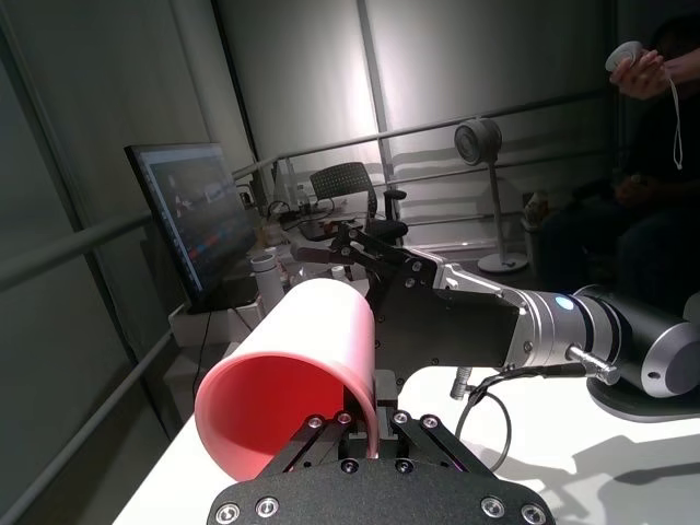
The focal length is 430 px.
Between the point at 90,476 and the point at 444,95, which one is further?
the point at 444,95

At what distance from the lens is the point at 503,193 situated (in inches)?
119.00

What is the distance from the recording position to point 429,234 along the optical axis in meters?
3.209

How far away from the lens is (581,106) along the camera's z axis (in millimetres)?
2738

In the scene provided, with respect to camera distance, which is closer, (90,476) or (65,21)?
(90,476)

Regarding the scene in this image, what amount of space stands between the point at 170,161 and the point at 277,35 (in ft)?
7.399

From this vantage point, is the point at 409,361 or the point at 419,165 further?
the point at 419,165

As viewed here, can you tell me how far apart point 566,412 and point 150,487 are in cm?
47.2

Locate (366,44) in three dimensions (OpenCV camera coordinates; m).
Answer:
(0.136, -1.433, 2.808)

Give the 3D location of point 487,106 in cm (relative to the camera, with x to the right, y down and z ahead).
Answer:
(93.5, -103.0, 283.0)

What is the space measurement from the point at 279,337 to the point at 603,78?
3.214m

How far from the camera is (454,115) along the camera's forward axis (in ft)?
9.463

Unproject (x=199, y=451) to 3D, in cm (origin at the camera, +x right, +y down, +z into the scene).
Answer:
(-18.3, 23.6, 53.0)

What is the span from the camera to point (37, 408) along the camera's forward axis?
37.77 inches

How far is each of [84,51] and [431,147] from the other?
216.3cm

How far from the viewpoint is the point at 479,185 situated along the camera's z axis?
3.014m

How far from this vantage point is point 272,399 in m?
0.195

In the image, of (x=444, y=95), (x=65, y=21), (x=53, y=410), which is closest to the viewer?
(x=53, y=410)

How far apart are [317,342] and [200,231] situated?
1008 mm

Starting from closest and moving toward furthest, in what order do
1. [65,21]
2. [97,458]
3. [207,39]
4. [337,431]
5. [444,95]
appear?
[337,431]
[97,458]
[65,21]
[207,39]
[444,95]

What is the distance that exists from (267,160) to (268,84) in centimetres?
56.8

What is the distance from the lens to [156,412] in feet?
4.592

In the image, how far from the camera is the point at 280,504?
95 millimetres
